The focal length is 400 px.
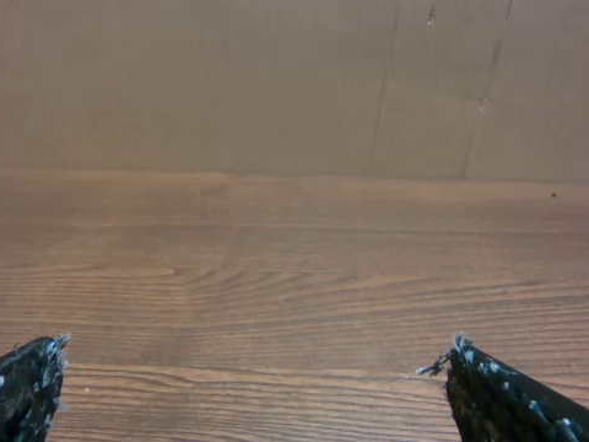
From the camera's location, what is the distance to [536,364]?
325 mm

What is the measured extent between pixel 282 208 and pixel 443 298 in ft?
0.746

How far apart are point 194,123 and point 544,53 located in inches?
19.51

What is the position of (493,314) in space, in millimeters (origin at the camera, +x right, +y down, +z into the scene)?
(178, 84, 371)

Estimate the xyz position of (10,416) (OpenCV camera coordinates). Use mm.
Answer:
(-56, 39, 74)

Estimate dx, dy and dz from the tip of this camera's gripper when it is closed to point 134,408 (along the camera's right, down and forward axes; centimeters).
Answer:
(-10.0, 9.4, 16.7)

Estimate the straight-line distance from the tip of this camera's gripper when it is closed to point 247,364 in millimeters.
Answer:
222

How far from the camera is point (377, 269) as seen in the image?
0.421m

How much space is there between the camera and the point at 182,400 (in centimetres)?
27.0

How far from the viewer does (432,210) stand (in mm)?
543

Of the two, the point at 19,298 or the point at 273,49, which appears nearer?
the point at 19,298

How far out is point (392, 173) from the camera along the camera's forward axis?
640 millimetres

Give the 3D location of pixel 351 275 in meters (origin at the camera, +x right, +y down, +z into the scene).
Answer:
(0.057, 0.055, 0.409)

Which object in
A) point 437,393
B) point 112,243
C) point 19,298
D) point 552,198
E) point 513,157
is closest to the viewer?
point 437,393

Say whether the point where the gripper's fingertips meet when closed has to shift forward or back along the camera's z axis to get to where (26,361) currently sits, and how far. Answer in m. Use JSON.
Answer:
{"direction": "back", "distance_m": 0.018}

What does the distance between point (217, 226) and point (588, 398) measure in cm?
36.9

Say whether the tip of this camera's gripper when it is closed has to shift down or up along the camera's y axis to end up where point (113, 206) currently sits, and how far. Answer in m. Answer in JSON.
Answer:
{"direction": "up", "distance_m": 0.052}

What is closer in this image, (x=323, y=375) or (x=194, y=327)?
(x=323, y=375)

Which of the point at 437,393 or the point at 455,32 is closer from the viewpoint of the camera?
the point at 437,393

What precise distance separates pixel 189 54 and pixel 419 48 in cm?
31.4

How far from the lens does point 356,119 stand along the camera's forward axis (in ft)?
1.958

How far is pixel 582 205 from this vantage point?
0.583 metres

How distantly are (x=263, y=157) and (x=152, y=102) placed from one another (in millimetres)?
182

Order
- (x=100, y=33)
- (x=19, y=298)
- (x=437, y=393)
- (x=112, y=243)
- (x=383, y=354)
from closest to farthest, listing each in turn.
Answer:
(x=437, y=393) → (x=383, y=354) → (x=19, y=298) → (x=112, y=243) → (x=100, y=33)

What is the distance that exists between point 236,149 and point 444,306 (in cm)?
37.4

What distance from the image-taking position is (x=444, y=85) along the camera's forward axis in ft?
1.906

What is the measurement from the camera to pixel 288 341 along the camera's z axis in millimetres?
325
